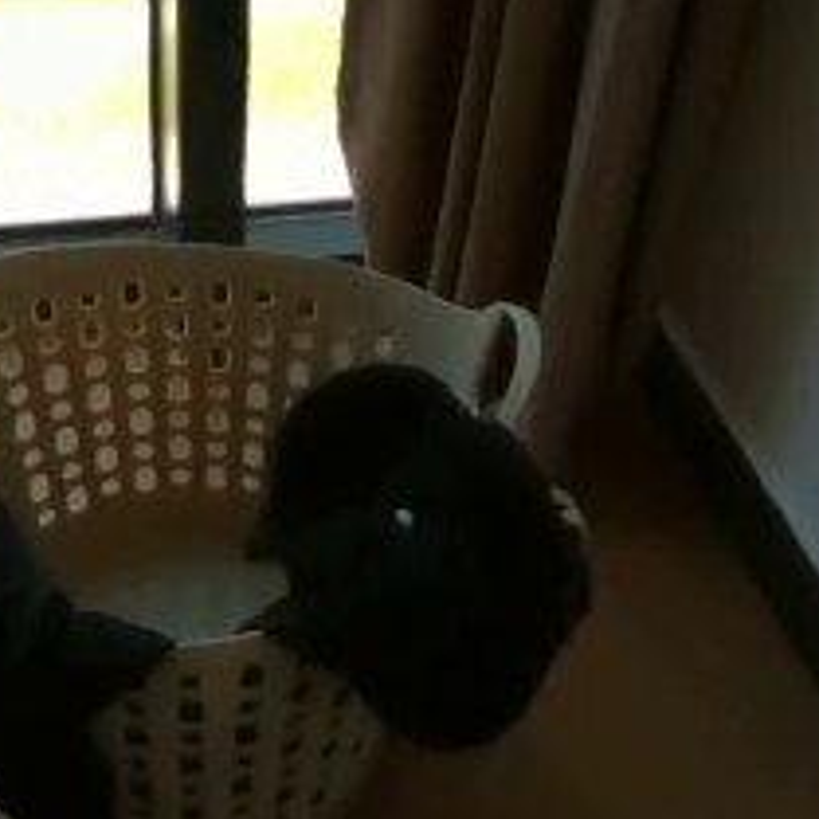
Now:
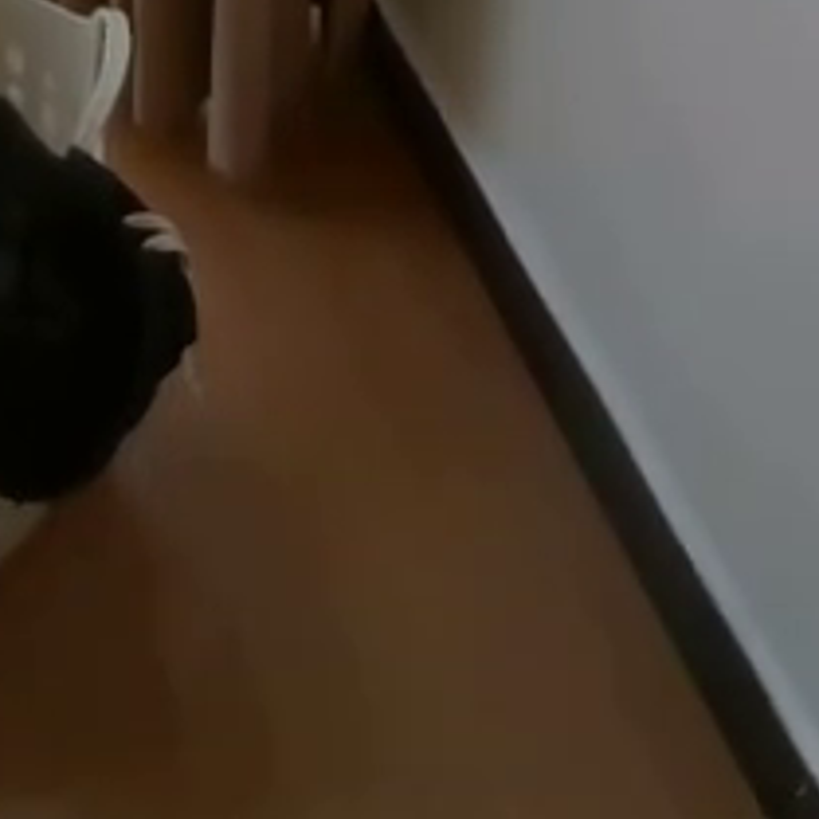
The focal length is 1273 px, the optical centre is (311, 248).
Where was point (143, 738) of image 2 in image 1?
out of view
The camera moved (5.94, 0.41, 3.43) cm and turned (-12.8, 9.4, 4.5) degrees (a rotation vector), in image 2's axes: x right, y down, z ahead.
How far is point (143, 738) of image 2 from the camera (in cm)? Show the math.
Same point in image 1: out of view, so can't triangulate
Estimated depth ≈ 78.5 cm
